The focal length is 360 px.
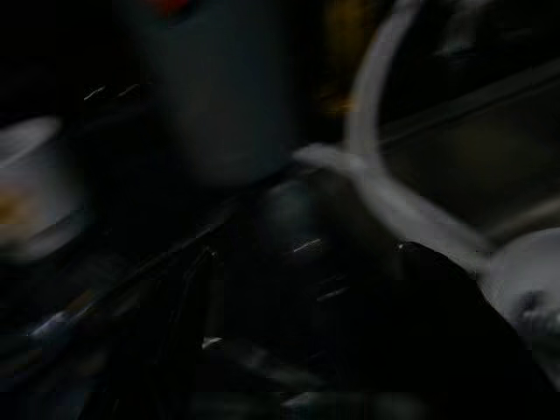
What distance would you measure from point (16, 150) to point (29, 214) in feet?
0.15

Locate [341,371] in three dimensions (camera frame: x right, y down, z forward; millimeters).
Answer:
(26, 72, 158)

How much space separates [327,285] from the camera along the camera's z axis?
8.17 inches

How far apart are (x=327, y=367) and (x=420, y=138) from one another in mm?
299

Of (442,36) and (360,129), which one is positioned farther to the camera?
(442,36)

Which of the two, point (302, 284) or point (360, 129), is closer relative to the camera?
point (302, 284)

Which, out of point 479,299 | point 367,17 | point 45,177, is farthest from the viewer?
point 367,17

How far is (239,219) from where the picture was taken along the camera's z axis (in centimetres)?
27.0

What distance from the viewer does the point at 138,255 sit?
0.26 m

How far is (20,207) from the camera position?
245 millimetres

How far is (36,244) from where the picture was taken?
259mm

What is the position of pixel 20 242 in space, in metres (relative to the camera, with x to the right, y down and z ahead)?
(-0.186, 0.024, 0.251)

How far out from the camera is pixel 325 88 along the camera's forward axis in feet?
1.18

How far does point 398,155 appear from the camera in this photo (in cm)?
38.0

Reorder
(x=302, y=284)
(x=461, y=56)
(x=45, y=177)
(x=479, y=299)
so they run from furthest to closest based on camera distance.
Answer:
(x=461, y=56) → (x=45, y=177) → (x=302, y=284) → (x=479, y=299)

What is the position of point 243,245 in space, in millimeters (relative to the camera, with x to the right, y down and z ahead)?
(-27, 25, 245)

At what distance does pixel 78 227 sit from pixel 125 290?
102 mm

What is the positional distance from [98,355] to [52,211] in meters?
0.13

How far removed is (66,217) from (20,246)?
0.04 m

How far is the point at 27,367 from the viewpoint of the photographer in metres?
0.19

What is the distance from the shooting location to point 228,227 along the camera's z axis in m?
0.26

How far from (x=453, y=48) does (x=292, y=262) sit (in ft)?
1.08

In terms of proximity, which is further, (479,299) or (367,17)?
(367,17)
